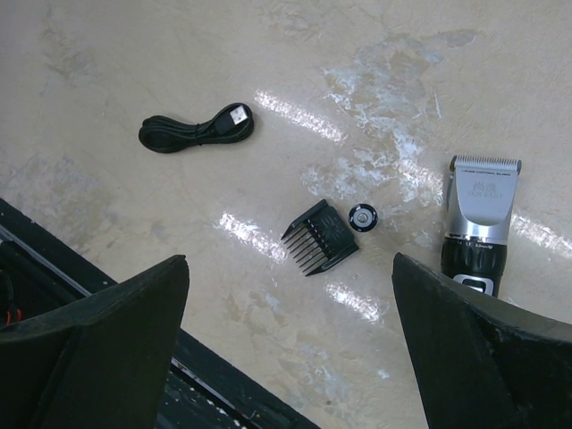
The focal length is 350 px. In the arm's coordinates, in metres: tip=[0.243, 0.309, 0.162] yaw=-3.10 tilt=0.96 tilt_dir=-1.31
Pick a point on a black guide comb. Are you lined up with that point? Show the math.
Black guide comb: at (318, 239)
Where the gripper would land if lowered straight down: (343, 250)
Offset right in the image ≈ -0.020 m
Offset up in the image ≈ 0.010 m
Image right, in the arm's axes = (cos(yaw), sin(yaw)) = (cos(-3.10), sin(-3.10)) = (-0.999, -0.042)
Image up, in the arm's axes = (-sin(yaw), cos(yaw)) = (0.042, -0.999)
Move = offset right × image right + offset up × image up = -0.020 × (-0.999, -0.042) + 0.010 × (0.042, -0.999) = (0.020, -0.009) m
New position = tip + move = (0.243, 0.309) + (0.020, -0.009) = (0.263, 0.300) m
Length of the move = √(0.020² + (-0.009)²) = 0.022 m
Lined up (within 0.02 m)? 0.022 ≥ 0.02, so no
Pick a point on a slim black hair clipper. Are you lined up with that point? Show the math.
Slim black hair clipper: at (481, 189)
Where the gripper would land if lowered straight down: (343, 250)
Offset right in the image ≈ 0.097 m
Offset up in the image ≈ 0.042 m
Image right, in the arm's axes = (cos(yaw), sin(yaw)) = (cos(-3.10), sin(-3.10)) = (-0.999, -0.042)
Image up, in the arm's axes = (-sin(yaw), cos(yaw)) = (0.042, -0.999)
Move = offset right × image right + offset up × image up = 0.097 × (-0.999, -0.042) + 0.042 × (0.042, -0.999) = (-0.095, -0.046) m
New position = tip + move = (0.243, 0.309) + (-0.095, -0.046) = (0.148, 0.263) m
Length of the move = √((-0.095)² + (-0.046)²) = 0.106 m
Lined up (within 0.02 m)? 0.106 ≥ 0.02, so no
